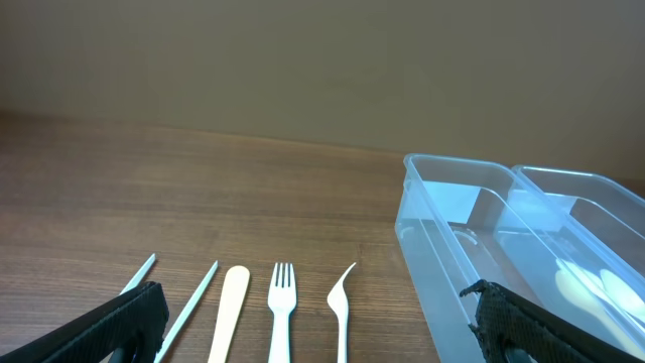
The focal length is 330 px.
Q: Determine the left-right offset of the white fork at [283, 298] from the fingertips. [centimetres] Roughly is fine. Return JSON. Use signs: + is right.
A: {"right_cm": -4}
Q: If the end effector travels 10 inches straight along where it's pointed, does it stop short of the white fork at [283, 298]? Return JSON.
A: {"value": false}
